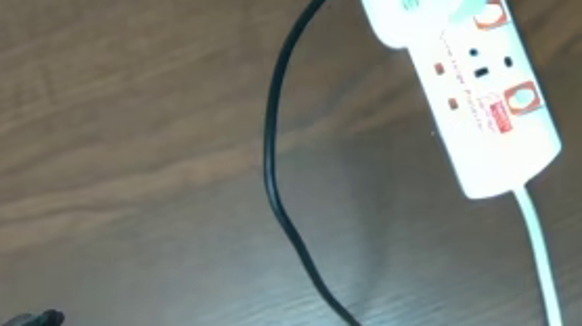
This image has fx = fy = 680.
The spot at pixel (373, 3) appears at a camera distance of 370 mm.
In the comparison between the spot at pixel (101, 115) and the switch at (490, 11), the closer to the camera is the switch at (490, 11).
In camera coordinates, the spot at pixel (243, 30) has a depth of 440 mm.
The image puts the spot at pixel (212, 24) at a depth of 443 mm.
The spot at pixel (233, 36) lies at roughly 442 mm from the camera.
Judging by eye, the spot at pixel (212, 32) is 444 mm from the camera.
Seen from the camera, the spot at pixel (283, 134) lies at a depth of 442 mm.
